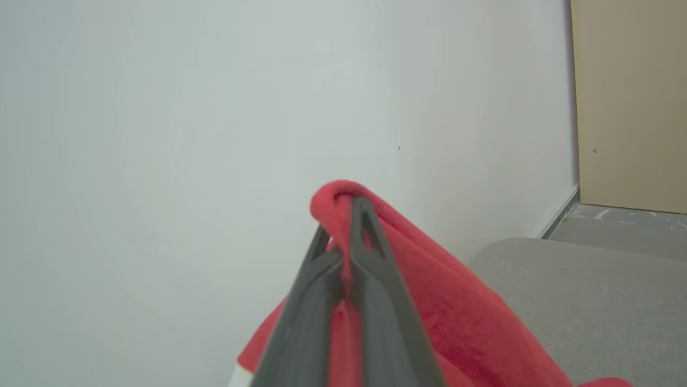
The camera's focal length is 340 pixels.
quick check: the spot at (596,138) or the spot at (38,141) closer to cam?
The spot at (38,141)
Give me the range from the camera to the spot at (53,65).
31.2 centimetres
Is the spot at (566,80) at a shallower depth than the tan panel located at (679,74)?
No
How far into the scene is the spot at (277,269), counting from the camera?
47.5 centimetres
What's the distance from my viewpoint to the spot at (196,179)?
40.2 centimetres
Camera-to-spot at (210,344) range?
42.0 centimetres
